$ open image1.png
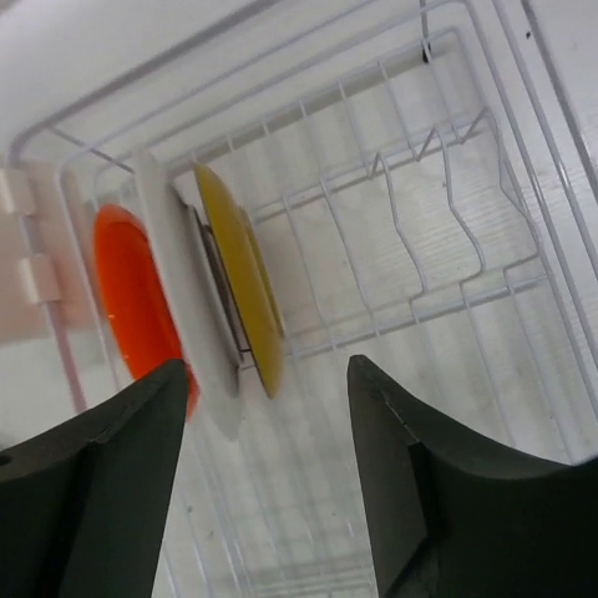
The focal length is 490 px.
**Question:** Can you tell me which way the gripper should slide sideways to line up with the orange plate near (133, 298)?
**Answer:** Left

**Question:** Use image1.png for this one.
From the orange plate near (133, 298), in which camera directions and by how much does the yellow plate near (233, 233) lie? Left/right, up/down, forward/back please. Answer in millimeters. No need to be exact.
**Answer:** 54 mm right / 33 mm up / 10 mm back

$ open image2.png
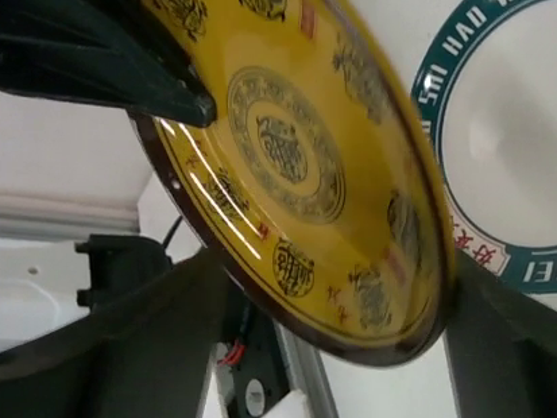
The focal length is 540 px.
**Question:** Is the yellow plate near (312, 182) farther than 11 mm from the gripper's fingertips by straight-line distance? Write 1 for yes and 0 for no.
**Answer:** 1

